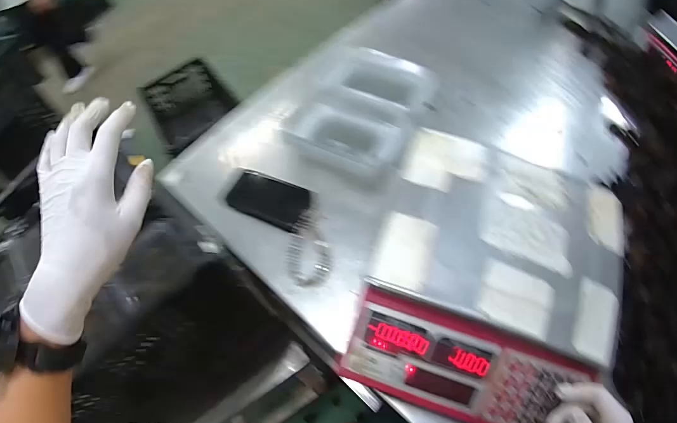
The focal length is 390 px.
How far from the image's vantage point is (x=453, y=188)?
0.433 meters

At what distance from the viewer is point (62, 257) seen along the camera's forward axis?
227 mm

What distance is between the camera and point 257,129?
639 millimetres

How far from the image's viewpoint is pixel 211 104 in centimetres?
194.8

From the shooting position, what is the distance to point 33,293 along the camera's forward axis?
0.217 m

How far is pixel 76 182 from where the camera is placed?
0.769 feet

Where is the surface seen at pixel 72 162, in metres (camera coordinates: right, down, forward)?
(-0.195, -0.043, 0.243)

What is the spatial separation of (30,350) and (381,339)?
0.333m

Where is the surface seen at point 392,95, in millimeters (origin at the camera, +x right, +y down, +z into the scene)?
(99, -194, 636)

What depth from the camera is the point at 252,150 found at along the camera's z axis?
617 millimetres

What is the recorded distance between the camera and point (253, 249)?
0.528 m

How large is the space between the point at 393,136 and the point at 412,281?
10.50 inches

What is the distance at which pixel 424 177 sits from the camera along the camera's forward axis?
1.450 ft

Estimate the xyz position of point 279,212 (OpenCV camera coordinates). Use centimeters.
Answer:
(-8.4, 0.2, 55.7)

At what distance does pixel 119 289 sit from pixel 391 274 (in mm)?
393

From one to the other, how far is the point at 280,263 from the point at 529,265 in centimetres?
31.6

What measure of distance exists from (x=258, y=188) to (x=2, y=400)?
451 mm

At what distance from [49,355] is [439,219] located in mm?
385
